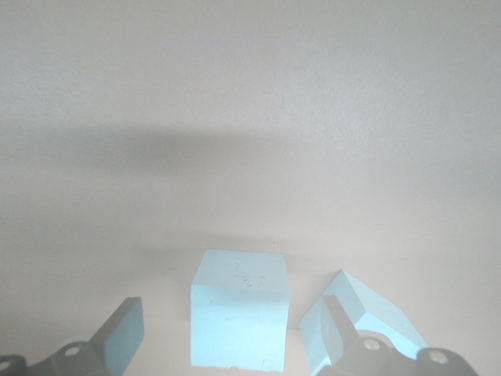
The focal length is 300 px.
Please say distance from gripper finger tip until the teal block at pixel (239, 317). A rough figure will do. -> About 3 cm.
